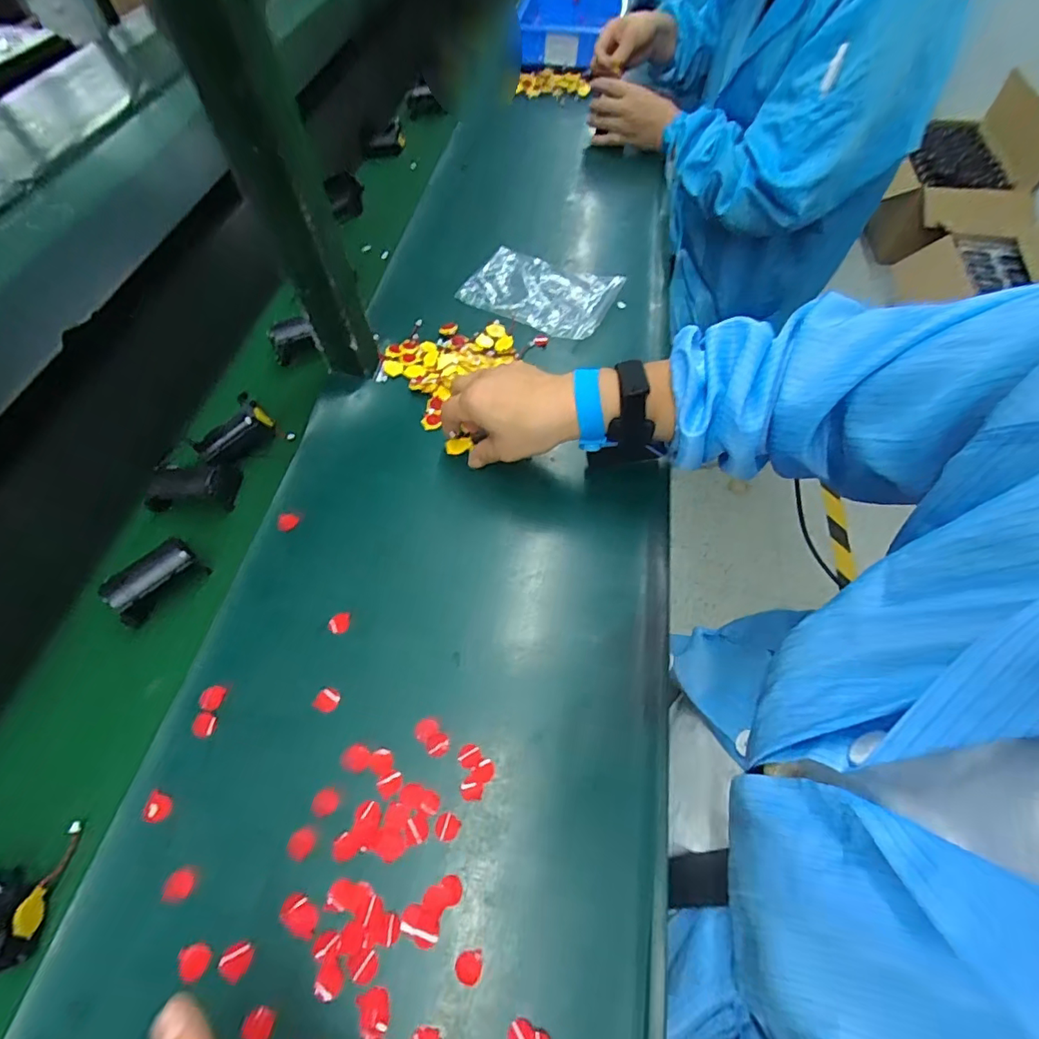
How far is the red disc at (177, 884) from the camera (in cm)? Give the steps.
Endpoints: (190, 867), (168, 903)
True size ≈ 2.6 cm
Size in pixels = sqrt((190 - 168)^2 + (903 - 867)^2) = 42 px
Focal length ≈ 510 px
Distance from the camera = focal length * true size / size in pixels = 510 * 2.6 / 42 = 31.6 cm
